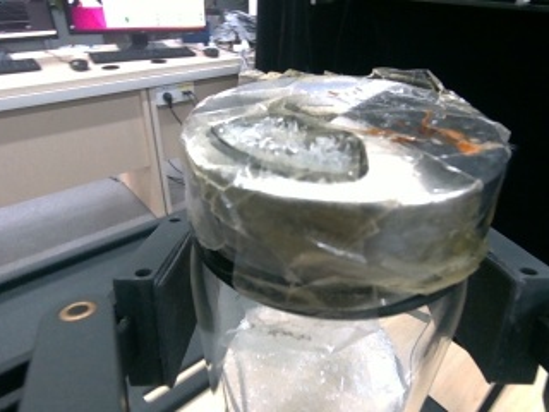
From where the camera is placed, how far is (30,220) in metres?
1.89

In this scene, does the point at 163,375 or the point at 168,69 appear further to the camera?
the point at 168,69

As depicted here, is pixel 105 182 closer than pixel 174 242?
No

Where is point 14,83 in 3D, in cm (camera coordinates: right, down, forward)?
(-90.2, -42.7, 132.1)

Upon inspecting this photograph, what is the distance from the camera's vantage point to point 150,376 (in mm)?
78

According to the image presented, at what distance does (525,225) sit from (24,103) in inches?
63.31

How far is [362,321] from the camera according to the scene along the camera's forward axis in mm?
62

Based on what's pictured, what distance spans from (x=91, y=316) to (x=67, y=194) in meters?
2.32

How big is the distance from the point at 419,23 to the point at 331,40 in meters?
0.30

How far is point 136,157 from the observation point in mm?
1602

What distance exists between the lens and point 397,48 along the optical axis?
3.855 ft

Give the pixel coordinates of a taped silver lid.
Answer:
[337, 172]

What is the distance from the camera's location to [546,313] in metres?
0.07

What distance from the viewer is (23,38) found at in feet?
5.30

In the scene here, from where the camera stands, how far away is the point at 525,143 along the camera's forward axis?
0.96 metres

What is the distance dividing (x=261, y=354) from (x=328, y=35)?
1354mm

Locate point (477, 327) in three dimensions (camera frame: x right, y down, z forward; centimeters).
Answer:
(4.6, 2.8, 8.3)

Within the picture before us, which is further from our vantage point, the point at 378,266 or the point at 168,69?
the point at 168,69
